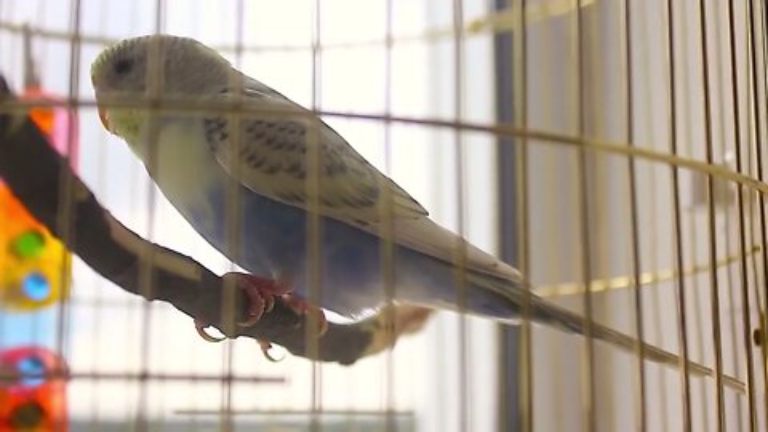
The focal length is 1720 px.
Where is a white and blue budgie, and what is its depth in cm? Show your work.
Position in the image: (293, 189)
Edge pixels: (92, 69), (629, 343)
Apparent span = sqrt((629 - 92)^2 + (343 - 69)^2) = 603 px
Actual span ≈ 15.0 cm
Distance from the camera = focal length * actual span / apparent span = 1720 * 15.0 / 603 = 42.8 cm
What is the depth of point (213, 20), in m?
0.588
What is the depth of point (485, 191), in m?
0.610
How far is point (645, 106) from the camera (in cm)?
53.9
